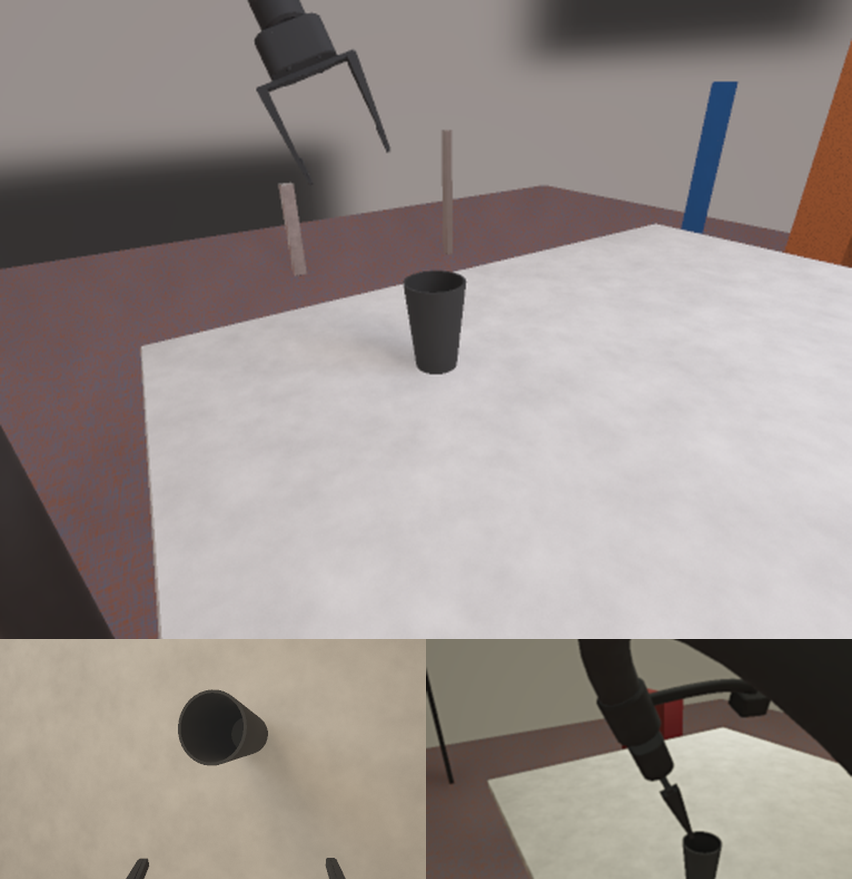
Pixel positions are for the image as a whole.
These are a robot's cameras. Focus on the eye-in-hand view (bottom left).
Query: Is the cup within a radius of 30 centimeters around the gripper fingertips?
A) Yes
B) No
Result: A
